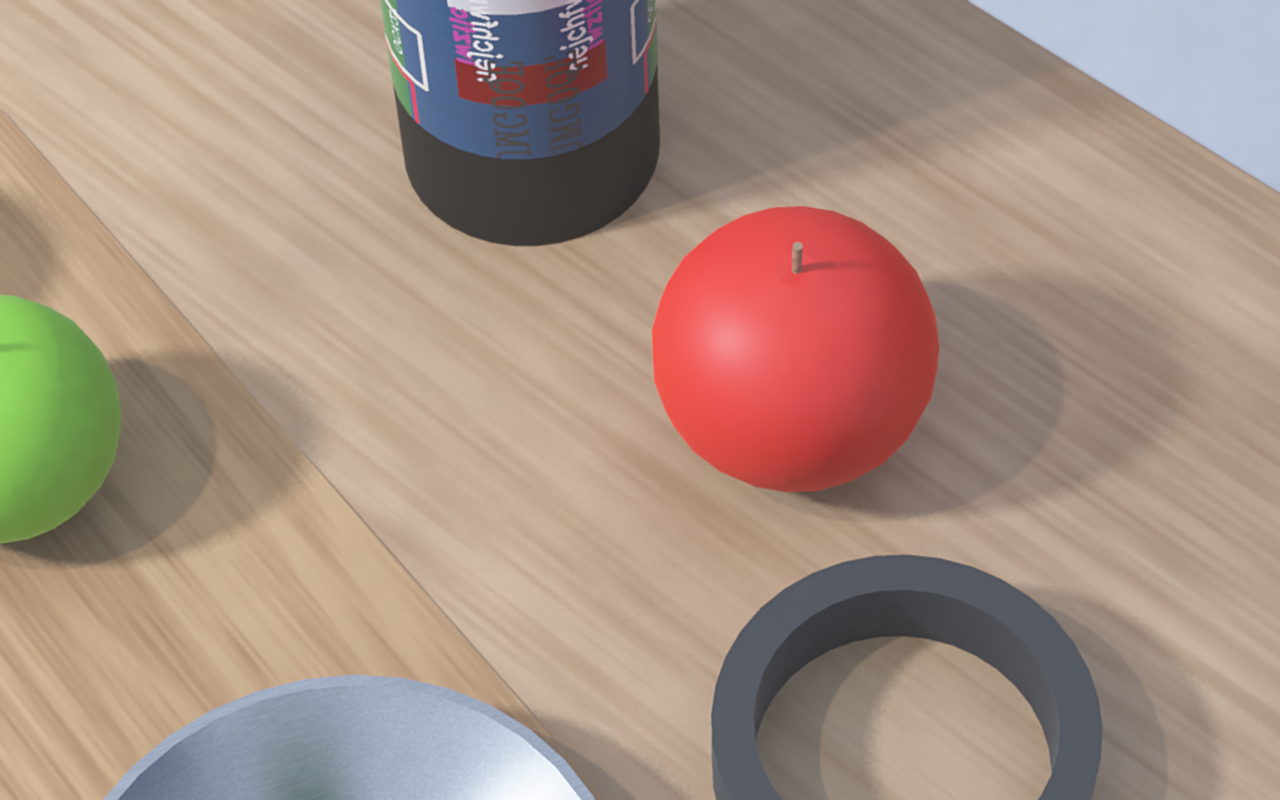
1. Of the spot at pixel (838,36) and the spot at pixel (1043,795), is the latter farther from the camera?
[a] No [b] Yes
a
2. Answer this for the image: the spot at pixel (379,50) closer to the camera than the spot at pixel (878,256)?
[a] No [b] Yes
a
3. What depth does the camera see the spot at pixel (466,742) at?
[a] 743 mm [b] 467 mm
a
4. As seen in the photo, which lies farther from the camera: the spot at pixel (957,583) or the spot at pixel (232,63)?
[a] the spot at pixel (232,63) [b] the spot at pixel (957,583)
a
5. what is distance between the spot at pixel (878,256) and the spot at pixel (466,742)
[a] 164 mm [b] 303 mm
a
